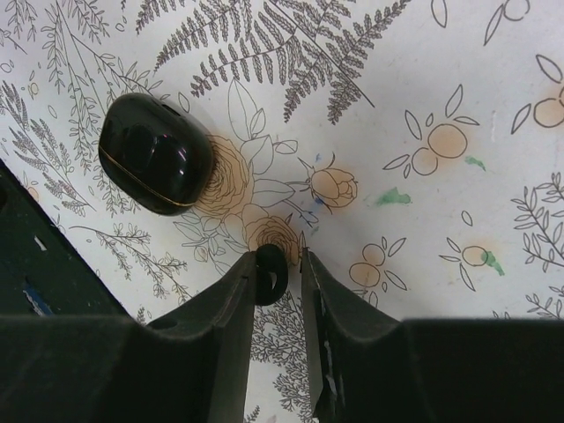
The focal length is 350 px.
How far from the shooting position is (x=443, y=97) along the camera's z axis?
115 mm

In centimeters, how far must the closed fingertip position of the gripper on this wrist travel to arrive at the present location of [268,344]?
5.4

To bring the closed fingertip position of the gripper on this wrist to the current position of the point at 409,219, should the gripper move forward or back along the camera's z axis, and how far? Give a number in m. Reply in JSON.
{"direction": "back", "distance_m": 0.018}

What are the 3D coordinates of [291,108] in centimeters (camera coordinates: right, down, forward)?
(0.4, -4.2, 13.7)

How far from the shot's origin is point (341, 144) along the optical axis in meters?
0.13

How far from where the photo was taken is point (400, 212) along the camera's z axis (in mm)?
131

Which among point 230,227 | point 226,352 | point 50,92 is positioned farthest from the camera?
point 50,92

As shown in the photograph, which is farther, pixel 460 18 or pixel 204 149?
pixel 204 149

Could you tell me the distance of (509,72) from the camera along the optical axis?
10.6 centimetres

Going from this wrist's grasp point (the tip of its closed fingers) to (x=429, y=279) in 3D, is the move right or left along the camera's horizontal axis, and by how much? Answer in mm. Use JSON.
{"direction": "right", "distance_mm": 59}

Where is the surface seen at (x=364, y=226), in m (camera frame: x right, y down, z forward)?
(0.033, 0.005, 0.139)

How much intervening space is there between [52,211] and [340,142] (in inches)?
7.35

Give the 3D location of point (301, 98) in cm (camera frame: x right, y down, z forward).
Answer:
(0.8, -4.5, 13.4)

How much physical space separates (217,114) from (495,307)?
135 millimetres

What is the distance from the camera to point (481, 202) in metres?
0.12

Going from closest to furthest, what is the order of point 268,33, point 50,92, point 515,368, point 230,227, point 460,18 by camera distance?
point 515,368 → point 460,18 → point 268,33 → point 230,227 → point 50,92

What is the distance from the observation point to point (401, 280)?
139mm

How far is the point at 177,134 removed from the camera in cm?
13.9

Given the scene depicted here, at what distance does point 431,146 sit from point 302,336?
0.10m

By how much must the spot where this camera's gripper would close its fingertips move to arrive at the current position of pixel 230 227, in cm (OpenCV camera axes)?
(-2.3, -1.3, 1.5)

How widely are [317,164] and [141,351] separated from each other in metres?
0.11

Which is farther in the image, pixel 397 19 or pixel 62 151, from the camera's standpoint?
pixel 62 151

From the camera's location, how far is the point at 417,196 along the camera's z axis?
0.13 metres

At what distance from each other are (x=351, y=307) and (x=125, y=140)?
0.379ft

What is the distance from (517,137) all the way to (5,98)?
259mm

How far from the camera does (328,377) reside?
0.223ft
